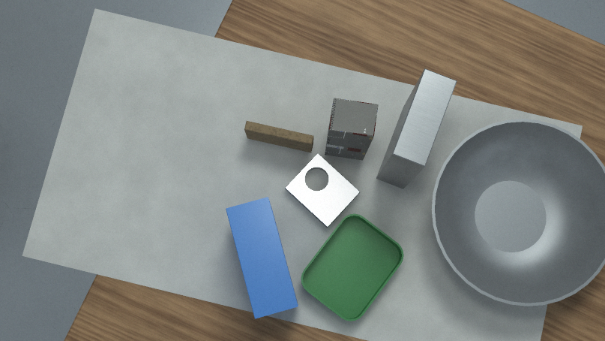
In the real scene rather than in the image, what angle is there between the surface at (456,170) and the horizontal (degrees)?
54
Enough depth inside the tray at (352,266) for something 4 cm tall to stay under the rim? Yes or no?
No.
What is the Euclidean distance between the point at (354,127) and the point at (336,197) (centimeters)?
13
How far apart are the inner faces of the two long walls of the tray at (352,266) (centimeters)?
7
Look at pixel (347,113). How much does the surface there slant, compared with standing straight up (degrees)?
90
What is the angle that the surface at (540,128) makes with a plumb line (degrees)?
18
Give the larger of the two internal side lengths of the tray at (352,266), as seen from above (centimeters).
9
